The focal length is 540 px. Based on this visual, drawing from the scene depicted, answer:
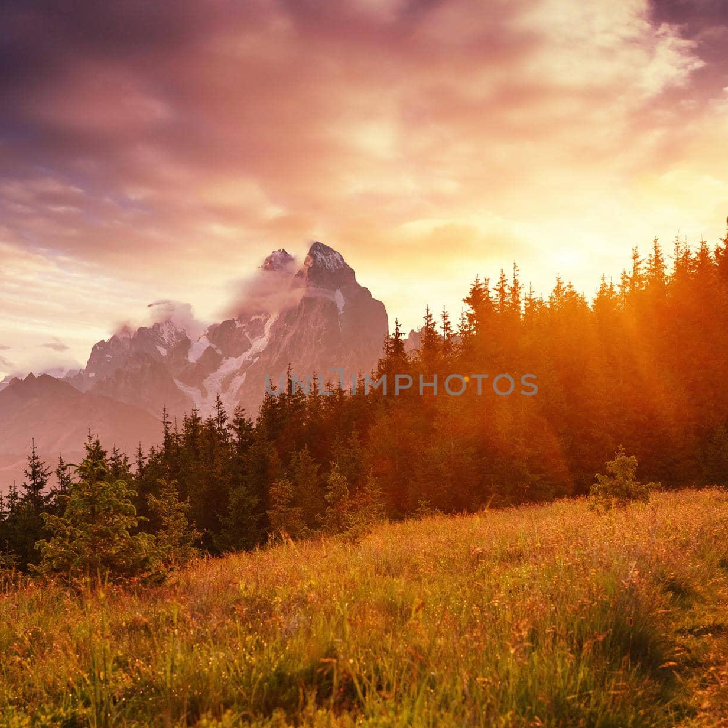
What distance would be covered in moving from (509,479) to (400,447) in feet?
34.3

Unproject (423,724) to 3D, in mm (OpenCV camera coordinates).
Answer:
(336, 2014, 2905)

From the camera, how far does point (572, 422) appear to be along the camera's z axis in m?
41.8

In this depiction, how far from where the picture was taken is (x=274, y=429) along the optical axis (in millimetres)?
59204

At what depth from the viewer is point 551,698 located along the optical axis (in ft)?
10.7

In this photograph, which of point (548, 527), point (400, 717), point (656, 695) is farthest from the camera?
point (548, 527)

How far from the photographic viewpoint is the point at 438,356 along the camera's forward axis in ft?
177

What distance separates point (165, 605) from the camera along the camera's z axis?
582 cm

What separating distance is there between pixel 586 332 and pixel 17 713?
4777cm

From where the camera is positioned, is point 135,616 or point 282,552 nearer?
point 135,616

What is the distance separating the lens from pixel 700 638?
4.59 meters

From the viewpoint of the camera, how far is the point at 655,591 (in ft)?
16.9

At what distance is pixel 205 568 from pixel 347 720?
6.59 m

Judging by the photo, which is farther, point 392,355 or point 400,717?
point 392,355

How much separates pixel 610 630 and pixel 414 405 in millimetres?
45486

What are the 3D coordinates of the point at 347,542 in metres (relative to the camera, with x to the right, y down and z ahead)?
(-0.33, 3.83, 11.34)

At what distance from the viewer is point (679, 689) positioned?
12.5 ft

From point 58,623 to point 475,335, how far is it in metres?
47.9

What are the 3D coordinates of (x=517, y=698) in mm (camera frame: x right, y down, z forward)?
(963, 2096, 3223)

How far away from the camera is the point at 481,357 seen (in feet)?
153

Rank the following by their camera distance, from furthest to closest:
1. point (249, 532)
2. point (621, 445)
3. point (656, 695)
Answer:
1. point (249, 532)
2. point (621, 445)
3. point (656, 695)

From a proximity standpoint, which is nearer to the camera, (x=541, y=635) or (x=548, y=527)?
(x=541, y=635)

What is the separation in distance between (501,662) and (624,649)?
142 cm
